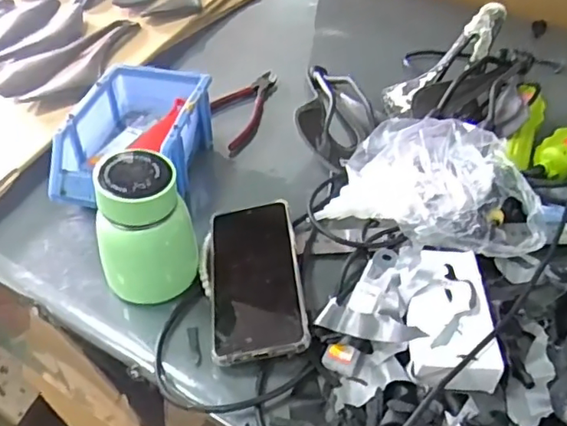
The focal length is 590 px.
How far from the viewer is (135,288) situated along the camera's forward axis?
20.15 inches

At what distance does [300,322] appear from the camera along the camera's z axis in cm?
46.8

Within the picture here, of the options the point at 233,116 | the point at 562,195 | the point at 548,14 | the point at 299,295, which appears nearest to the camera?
the point at 299,295

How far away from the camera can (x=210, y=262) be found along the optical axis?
20.98 inches

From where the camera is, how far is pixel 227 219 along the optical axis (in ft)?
1.863

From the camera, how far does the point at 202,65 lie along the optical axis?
2.904 ft

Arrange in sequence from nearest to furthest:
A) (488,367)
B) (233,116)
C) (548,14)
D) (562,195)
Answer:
1. (488,367)
2. (562,195)
3. (233,116)
4. (548,14)

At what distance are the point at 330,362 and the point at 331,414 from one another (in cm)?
4.1

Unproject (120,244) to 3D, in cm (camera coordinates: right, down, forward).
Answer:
(-13.5, 2.6, 48.9)

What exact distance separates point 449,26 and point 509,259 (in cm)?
36.3

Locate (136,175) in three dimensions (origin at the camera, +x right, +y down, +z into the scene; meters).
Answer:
(-0.114, -0.030, 0.459)

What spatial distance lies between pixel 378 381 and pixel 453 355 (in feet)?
0.198

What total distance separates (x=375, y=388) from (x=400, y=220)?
0.537 feet

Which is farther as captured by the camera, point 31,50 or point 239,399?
point 31,50

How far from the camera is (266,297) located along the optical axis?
491 millimetres

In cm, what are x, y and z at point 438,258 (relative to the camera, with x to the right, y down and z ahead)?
(13.6, 4.0, 51.5)

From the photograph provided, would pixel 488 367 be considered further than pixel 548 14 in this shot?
No

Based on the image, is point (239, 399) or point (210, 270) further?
point (210, 270)

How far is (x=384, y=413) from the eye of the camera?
432 millimetres

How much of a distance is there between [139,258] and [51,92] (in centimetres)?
31.6

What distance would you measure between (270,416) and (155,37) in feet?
1.899

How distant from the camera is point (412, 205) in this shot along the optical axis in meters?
0.535

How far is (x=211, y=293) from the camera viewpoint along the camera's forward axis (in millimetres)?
514
